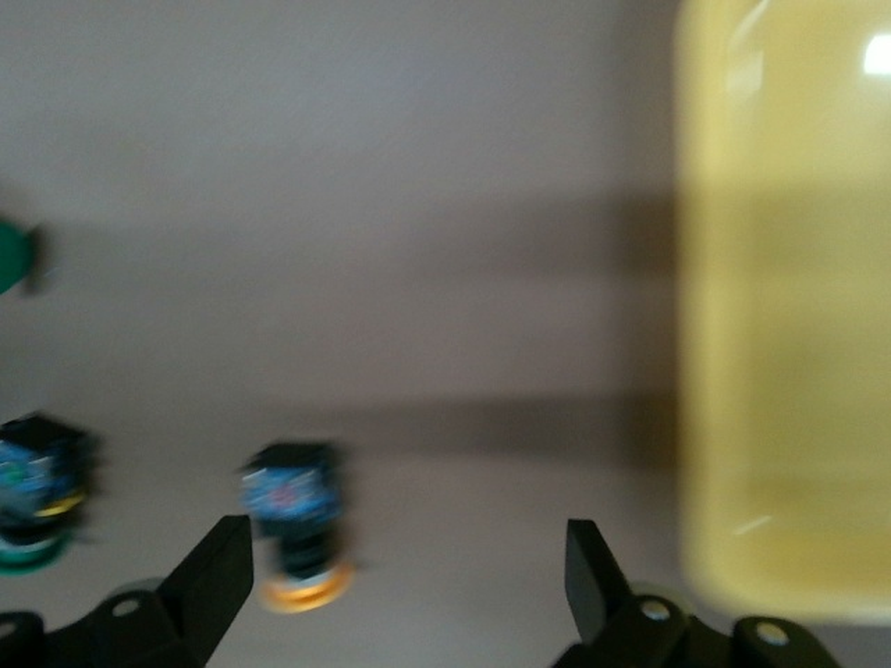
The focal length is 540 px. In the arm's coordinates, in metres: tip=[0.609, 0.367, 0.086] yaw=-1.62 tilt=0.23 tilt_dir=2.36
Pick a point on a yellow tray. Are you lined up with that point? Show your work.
Yellow tray: at (784, 80)
Spot straight below the gripper: (454, 409)
Gap right in the picture ≈ 0.119 m
Gap up in the picture ≈ 0.136 m
Picture right, in the arm's axes = (cos(yaw), sin(yaw)) = (cos(-1.62), sin(-1.62)) = (-0.049, -0.999)
Picture up, in the arm's axes = (-sin(yaw), cos(yaw)) = (0.999, -0.049)
Move = gap right × picture right + gap up × picture up = 0.119 × (-0.049, -0.999) + 0.136 × (0.999, -0.049) = (0.130, -0.126) m
New position = tip + move = (0.609, 0.367) + (0.130, -0.126) = (0.739, 0.241) m
Distance to move = √(0.130² + (-0.126)²) = 0.181 m
Lined up (within 0.02 m)? 0.181 ≥ 0.02, so no
